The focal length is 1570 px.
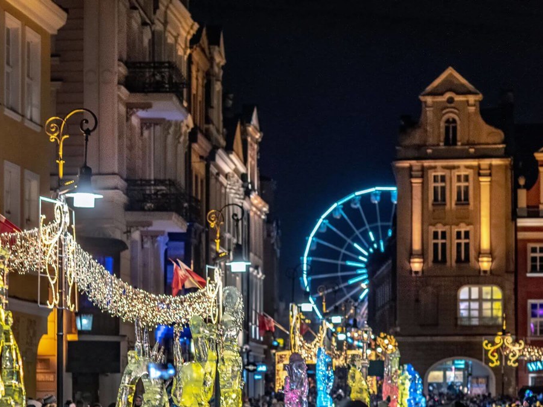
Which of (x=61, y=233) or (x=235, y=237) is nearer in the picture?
(x=61, y=233)

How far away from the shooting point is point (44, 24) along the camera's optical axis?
114ft

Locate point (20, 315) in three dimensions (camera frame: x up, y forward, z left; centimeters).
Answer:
(-230, 3237, 515)

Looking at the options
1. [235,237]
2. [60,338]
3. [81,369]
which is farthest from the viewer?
[235,237]

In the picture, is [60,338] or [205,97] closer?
[60,338]

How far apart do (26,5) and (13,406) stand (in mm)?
22752

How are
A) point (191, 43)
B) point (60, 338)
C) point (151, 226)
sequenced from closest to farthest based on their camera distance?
point (60, 338)
point (151, 226)
point (191, 43)

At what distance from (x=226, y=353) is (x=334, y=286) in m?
48.5

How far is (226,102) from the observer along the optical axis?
258ft

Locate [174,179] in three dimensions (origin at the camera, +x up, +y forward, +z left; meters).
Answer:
(0.78, 51.38, 3.16)

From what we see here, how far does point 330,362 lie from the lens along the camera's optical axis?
5098cm

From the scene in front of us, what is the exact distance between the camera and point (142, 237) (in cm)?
4980

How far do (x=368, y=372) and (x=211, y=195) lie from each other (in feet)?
62.5

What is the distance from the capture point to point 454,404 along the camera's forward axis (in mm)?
12797

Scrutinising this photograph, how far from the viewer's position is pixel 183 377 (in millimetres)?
17496

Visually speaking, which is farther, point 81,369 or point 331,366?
point 331,366

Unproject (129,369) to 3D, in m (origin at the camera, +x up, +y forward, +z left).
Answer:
(-1.79, 16.96, 1.53)

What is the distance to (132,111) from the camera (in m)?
47.6

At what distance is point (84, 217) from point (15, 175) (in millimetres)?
12728

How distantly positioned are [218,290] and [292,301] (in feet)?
85.8

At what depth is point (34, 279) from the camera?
33.7 m

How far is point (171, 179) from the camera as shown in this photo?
163 ft

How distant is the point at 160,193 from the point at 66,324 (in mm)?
7622
